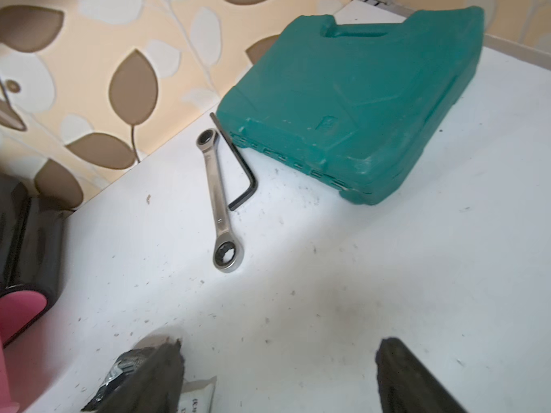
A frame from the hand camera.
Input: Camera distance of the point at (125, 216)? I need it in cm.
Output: 43.3 cm.
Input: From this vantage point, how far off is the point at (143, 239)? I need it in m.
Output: 0.383 m.
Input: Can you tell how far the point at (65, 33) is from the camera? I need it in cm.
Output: 35.6 cm.
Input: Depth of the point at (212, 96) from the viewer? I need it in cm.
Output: 47.4 cm.
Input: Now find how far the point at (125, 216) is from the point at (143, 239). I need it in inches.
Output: 3.1 in.
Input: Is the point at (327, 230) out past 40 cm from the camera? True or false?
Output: False.
